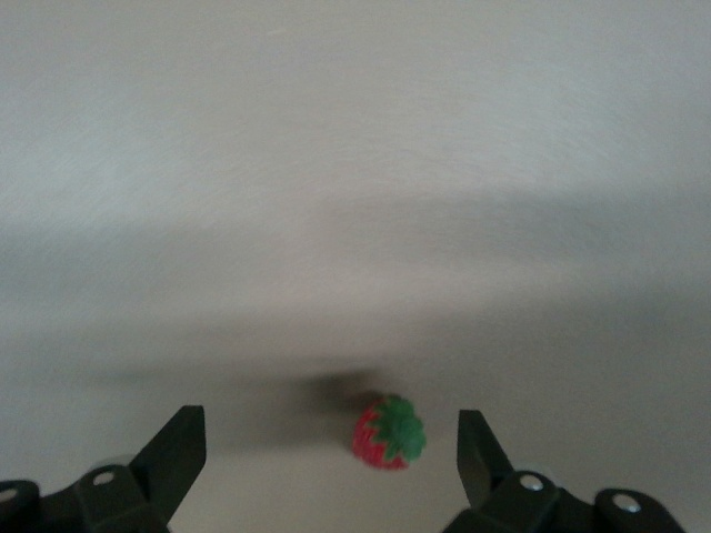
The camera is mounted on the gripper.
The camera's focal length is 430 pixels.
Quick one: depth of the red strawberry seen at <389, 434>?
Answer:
It's roughly 18.1 cm from the lens.
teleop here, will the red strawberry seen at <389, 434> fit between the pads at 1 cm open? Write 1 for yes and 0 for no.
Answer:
0
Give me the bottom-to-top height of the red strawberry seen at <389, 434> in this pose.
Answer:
It stands 2.5 cm high.
